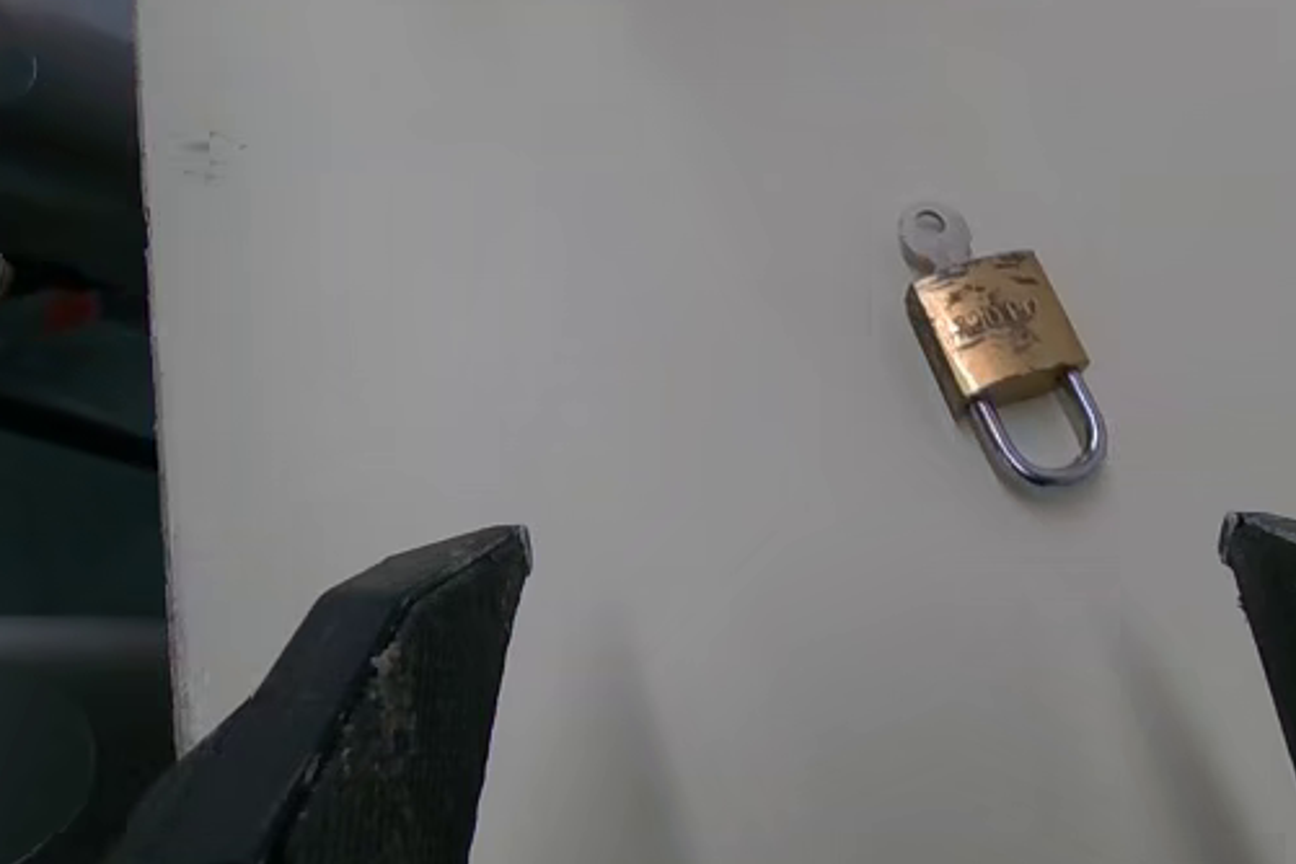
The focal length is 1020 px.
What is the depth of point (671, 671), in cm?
14.4
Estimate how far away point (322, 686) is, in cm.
6.5
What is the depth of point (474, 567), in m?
0.087
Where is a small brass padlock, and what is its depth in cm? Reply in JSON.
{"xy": [986, 316], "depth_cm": 16.5}
